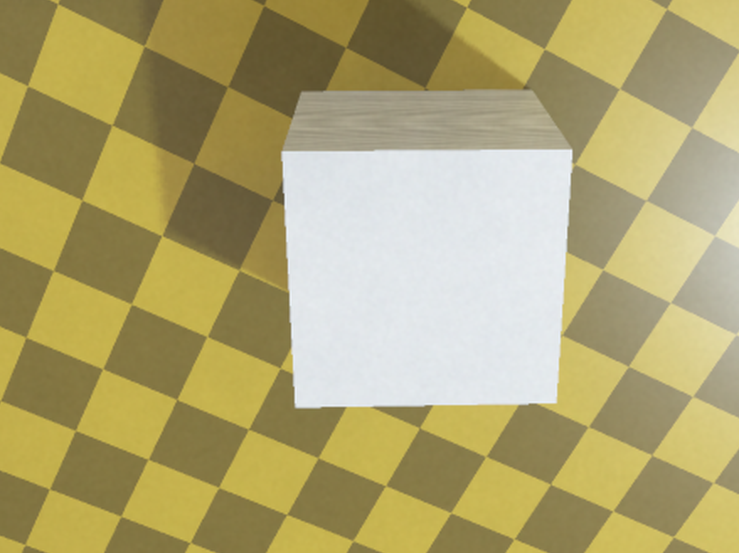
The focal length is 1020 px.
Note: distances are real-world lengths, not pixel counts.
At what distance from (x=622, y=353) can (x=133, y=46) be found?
12.2cm

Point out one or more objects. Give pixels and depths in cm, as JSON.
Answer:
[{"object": "cube", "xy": [425, 247], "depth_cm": 16.8}]

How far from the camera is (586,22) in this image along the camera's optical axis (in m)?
0.200

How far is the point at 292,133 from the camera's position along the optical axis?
0.173 m

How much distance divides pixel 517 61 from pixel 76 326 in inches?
4.32

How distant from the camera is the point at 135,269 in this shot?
220mm

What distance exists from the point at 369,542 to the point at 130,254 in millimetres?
90

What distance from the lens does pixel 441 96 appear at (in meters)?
0.200

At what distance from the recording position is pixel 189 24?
201 millimetres

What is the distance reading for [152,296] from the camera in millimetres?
222

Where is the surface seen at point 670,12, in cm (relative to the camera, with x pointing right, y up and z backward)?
(5.9, 5.2, -19.9)

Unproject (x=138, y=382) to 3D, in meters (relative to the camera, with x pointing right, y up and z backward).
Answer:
(-0.051, -0.024, -0.230)

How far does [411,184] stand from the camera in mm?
164

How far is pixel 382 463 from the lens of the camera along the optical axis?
0.238 m
